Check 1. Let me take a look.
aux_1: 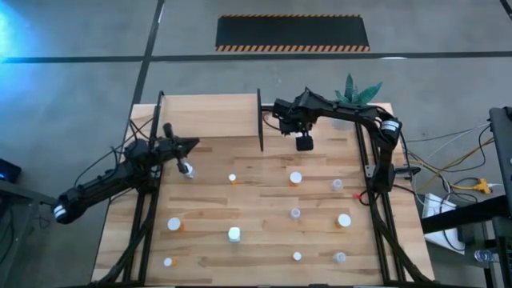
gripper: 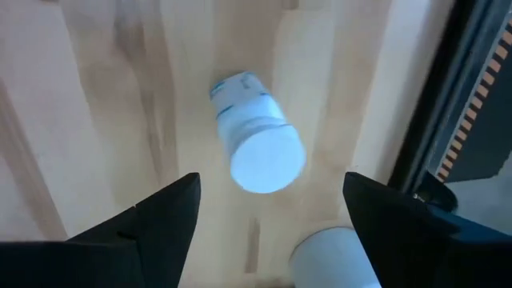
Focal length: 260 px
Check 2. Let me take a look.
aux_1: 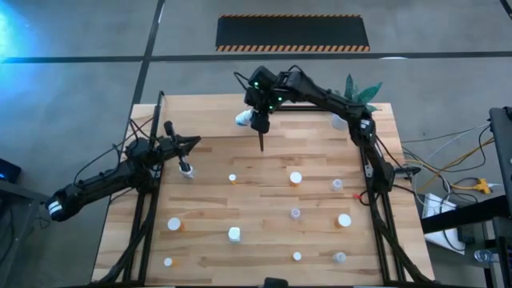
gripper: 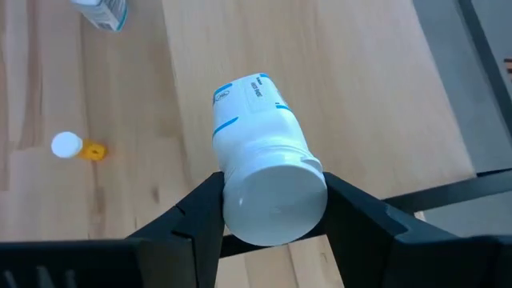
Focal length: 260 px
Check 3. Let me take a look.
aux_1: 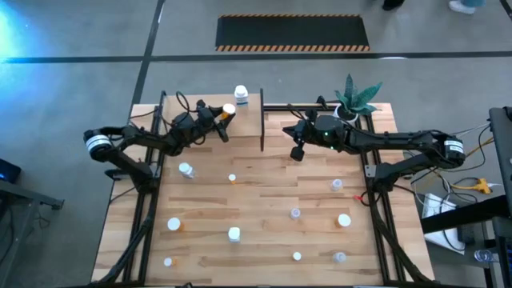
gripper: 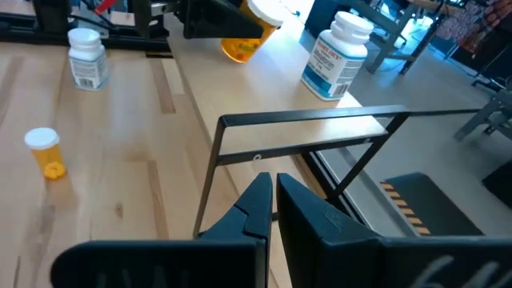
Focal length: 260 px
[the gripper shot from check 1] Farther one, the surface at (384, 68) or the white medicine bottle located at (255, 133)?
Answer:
surface at (384, 68)
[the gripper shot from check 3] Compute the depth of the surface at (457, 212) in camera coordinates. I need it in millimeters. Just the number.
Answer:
1687
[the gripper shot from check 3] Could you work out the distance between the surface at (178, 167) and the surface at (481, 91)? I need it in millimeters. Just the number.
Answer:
4695
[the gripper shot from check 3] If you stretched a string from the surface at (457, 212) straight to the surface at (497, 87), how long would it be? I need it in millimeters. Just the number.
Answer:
2894
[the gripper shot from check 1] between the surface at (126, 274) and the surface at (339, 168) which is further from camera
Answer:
surface at (339, 168)
